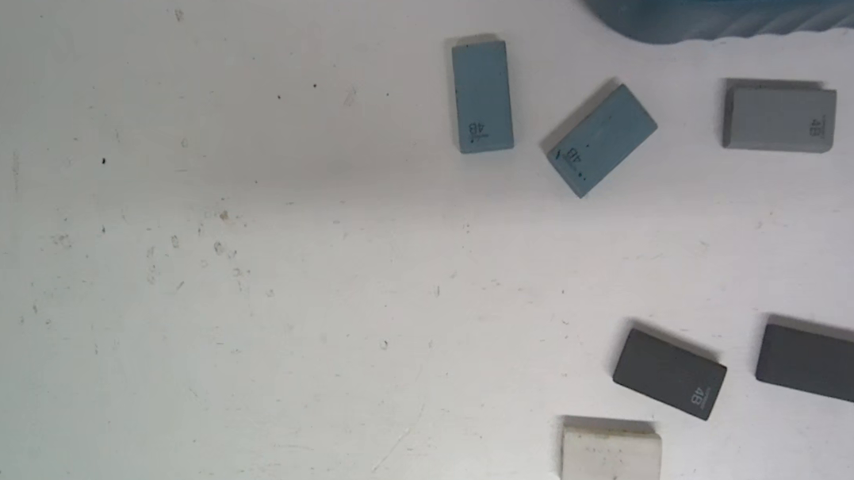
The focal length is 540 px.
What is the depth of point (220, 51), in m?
0.258
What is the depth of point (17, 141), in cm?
26.5
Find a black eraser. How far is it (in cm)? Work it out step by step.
Position in the image: (809, 362)
Edge pixels: (808, 392), (821, 334)
Apparent size = sqrt((821 - 808)^2 + (392 - 334)^2) = 59 px
Actual size: about 2.5 cm
Distance from the camera = focal length * actual size / apparent size = 540 * 2.5 / 59 = 22.9 cm
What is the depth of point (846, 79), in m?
0.241
